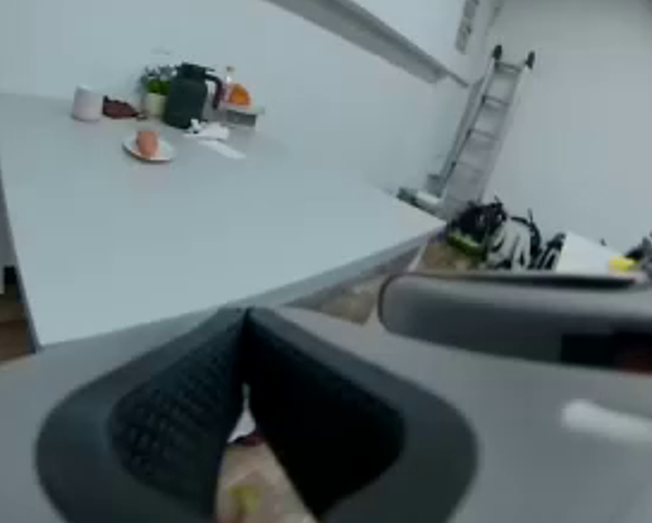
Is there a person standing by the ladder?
No, nobody is standing by the ladder.
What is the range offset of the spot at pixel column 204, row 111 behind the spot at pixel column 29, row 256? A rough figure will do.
79 centimeters
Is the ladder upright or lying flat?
Upright, leaning on the wall
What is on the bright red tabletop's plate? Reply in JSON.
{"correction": "the tabletop is pale grey or white, not bright red", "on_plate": "a reddish-orange rounded item"}
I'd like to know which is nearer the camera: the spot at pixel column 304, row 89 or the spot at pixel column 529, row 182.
The spot at pixel column 304, row 89
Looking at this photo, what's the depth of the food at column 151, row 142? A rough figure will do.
70 centimeters
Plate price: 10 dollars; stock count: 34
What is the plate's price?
10 dollars
